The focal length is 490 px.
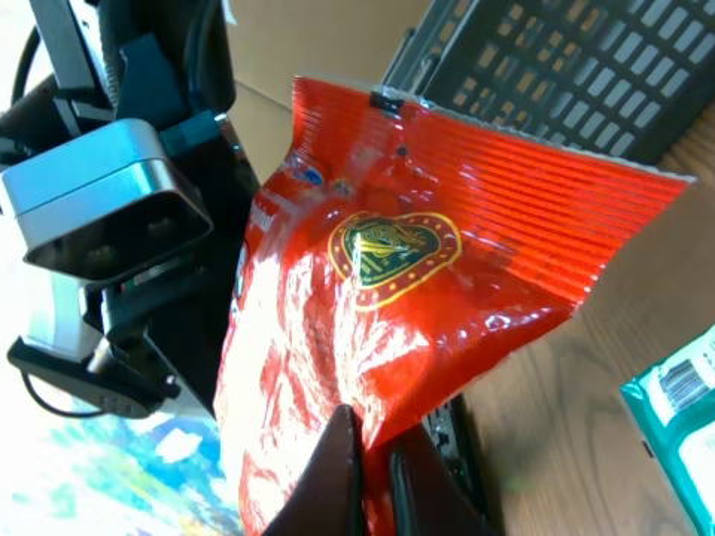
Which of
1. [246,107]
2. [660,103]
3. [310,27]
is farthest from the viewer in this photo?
[246,107]

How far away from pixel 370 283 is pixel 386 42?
86.2cm

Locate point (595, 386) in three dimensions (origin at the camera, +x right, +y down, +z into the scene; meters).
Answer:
(0.232, 0.115, 0.465)

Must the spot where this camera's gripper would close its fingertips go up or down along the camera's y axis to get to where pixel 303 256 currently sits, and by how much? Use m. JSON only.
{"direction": "up", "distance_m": 0.037}

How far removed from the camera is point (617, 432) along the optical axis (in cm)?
41.8

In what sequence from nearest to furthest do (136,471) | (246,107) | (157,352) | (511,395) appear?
(157,352) < (511,395) < (246,107) < (136,471)

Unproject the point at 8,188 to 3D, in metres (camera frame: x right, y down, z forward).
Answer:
(-0.086, -0.020, 0.119)

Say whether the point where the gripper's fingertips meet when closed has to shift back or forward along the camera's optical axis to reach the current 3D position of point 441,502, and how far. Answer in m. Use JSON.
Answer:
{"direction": "back", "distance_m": 0.036}

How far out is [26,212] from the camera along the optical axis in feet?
0.386

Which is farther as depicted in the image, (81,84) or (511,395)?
(511,395)

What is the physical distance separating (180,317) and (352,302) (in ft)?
0.298

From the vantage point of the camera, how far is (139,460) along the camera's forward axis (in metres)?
1.414

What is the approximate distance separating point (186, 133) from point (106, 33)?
0.286 feet

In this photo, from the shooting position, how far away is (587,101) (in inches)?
18.50

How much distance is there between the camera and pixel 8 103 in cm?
93.1

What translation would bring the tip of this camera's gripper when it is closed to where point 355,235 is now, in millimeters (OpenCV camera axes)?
(-2, -42, 18)

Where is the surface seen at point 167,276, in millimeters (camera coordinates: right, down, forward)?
(-69, 3, 176)

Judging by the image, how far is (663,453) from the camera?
360mm

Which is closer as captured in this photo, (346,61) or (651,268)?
(651,268)

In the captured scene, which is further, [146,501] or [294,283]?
[146,501]

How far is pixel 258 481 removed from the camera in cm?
13.1

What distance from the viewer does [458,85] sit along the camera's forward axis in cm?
45.4

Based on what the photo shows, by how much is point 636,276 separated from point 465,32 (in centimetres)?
28.9

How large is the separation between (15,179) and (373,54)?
0.843 meters

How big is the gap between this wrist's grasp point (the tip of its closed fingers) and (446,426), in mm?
568

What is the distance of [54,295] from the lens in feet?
1.088

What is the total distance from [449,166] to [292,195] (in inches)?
1.83
